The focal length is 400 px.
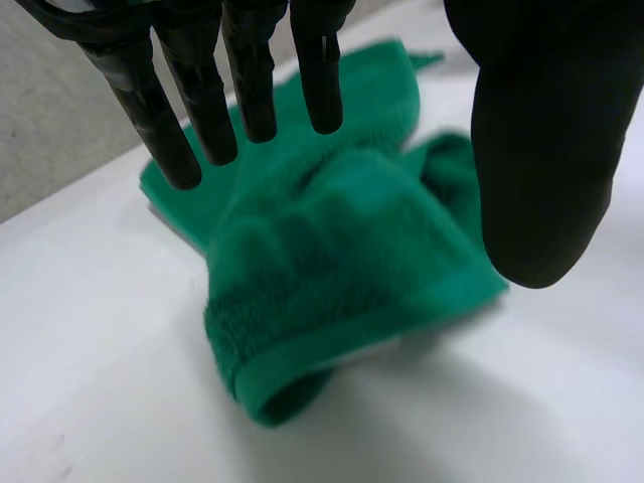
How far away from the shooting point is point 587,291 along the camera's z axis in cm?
19.5

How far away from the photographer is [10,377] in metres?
0.256

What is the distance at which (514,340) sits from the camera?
7.26 inches

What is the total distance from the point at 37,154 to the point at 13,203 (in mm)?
87

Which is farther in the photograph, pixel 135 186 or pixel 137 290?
pixel 135 186

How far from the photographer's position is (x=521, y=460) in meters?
0.148

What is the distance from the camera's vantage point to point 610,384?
0.526 ft

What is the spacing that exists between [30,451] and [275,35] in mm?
770

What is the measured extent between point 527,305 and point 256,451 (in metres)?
0.148

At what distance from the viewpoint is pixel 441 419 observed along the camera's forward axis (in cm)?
16.6

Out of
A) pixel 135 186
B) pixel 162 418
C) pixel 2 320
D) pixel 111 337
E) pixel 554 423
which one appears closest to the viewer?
pixel 554 423

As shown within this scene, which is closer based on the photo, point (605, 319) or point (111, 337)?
point (605, 319)

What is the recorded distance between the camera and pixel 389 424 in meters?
0.169

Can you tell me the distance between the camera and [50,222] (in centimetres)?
51.7

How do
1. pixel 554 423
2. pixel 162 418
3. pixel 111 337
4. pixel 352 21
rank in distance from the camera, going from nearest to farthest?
pixel 554 423 → pixel 162 418 → pixel 111 337 → pixel 352 21

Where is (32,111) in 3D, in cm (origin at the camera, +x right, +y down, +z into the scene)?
(-44.1, -20.3, 59.5)

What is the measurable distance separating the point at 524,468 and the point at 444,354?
0.180 feet

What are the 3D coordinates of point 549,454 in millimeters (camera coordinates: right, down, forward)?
(85, 79, 147)

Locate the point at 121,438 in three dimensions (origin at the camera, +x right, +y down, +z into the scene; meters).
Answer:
(-0.101, 0.097, 0.195)

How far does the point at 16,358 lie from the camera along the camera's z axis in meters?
0.272

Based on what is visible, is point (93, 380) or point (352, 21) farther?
point (352, 21)

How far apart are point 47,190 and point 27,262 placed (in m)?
0.268
